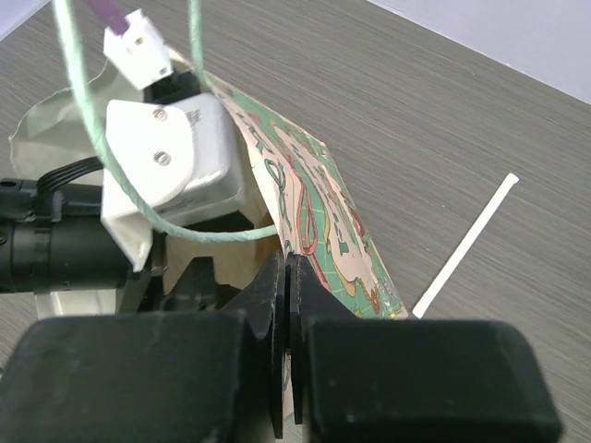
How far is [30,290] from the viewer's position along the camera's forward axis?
0.172 metres

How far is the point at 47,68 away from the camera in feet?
1.708

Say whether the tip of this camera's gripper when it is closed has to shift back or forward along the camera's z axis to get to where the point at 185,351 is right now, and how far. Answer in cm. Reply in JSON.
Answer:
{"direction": "back", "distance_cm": 11.2}

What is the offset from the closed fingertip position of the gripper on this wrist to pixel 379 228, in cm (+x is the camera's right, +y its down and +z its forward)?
(10.5, -0.9, 30.1)

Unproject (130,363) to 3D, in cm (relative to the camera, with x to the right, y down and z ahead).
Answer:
(-1.5, 1.3, 3.2)

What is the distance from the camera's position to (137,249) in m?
0.160

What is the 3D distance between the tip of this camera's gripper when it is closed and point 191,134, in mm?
64

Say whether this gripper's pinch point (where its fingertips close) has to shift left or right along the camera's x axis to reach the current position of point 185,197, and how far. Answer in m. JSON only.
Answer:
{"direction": "left", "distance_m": 0.041}

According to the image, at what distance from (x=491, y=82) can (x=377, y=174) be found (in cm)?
24.1

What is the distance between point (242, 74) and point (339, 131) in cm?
16.8

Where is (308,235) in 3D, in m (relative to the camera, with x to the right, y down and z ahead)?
(0.006, 0.007, 0.176)

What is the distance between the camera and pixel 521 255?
0.443 meters

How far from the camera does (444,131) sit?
501 millimetres

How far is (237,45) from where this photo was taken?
543 millimetres

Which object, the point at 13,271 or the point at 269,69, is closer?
the point at 13,271

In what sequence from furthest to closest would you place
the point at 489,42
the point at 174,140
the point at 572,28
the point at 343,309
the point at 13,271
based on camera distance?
the point at 489,42
the point at 572,28
the point at 13,271
the point at 174,140
the point at 343,309

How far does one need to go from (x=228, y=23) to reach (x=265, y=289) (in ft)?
1.867

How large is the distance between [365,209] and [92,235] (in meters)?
0.340

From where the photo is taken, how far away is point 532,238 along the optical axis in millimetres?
451

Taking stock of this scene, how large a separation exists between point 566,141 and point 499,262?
0.216 metres

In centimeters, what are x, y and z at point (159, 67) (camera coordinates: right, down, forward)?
(-5.6, -6.3, 14.7)

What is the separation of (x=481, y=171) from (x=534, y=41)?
0.200 meters

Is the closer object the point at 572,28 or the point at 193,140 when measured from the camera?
the point at 193,140

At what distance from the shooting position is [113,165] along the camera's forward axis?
0.125 m

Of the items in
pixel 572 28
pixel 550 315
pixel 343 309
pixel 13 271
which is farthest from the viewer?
pixel 572 28

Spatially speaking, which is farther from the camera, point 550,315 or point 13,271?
point 550,315

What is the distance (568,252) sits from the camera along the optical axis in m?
0.445
